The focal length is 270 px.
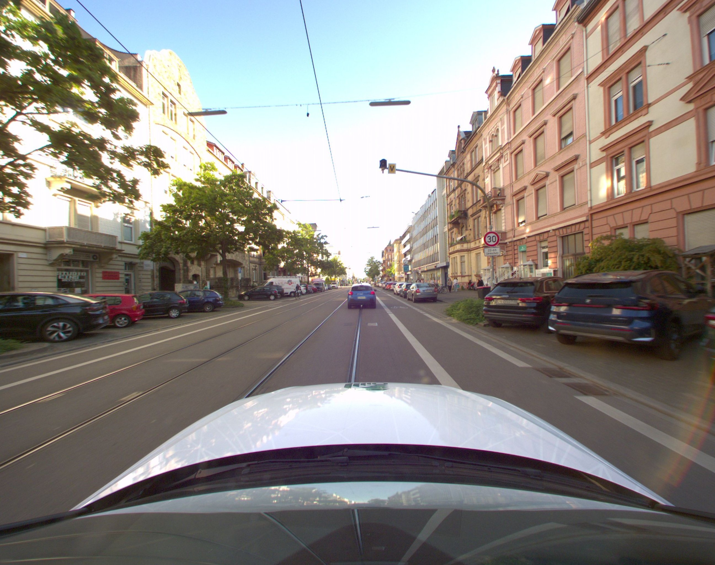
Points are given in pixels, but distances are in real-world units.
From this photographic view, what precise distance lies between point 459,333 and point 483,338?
783 mm

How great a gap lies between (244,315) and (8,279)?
1165cm

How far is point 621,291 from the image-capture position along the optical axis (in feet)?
16.4

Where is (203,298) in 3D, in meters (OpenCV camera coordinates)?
(-10.02, 1.10, 16.91)

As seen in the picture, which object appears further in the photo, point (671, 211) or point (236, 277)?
point (236, 277)

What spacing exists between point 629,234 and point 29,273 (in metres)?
30.0

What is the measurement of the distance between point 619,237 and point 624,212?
1299 mm

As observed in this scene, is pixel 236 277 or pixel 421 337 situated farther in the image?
pixel 236 277

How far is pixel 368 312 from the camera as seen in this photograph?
13.8m

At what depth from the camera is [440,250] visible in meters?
43.8

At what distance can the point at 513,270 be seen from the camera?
859 inches

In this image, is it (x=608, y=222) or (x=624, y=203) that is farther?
(x=608, y=222)

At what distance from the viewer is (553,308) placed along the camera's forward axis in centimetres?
595

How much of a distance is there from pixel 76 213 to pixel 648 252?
29.5m

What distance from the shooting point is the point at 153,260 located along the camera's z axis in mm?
19898

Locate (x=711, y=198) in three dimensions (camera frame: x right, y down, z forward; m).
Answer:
(12.43, -2.90, 9.53)

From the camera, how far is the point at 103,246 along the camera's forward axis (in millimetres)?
16862

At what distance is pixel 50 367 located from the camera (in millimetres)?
5851

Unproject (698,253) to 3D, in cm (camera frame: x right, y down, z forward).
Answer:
(1078, -88, 858)

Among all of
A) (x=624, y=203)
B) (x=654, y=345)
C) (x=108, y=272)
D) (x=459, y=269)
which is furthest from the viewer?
(x=459, y=269)

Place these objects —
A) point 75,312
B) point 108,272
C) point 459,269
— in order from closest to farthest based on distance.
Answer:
1. point 75,312
2. point 108,272
3. point 459,269

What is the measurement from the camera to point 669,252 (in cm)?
972

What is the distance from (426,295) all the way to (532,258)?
849 cm
